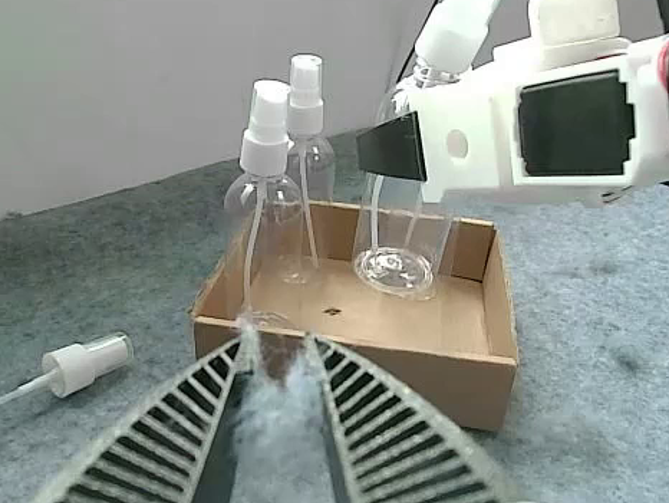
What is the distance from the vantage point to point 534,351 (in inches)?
14.85

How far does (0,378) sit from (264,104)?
0.636ft

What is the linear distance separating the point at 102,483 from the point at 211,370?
0.112 feet

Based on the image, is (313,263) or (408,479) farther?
(313,263)

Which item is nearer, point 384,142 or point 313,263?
point 384,142

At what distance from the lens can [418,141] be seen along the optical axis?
0.22 m

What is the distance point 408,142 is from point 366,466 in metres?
0.15

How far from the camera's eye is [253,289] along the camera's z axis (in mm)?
373

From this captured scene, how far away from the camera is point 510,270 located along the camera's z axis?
45.9cm

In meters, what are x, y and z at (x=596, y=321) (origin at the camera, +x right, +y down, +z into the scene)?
(0.160, 0.043, 0.409)

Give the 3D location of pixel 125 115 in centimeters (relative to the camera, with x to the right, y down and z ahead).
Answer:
(-16.7, -10.9, 51.0)

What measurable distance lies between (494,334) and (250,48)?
1.133 ft

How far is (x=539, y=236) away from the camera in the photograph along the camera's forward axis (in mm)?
508

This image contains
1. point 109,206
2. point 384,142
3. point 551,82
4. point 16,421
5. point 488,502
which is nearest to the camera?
point 488,502

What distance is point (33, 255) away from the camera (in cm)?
42.8

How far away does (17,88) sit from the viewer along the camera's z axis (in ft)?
1.45

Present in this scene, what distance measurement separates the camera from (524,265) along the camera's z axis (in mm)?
468

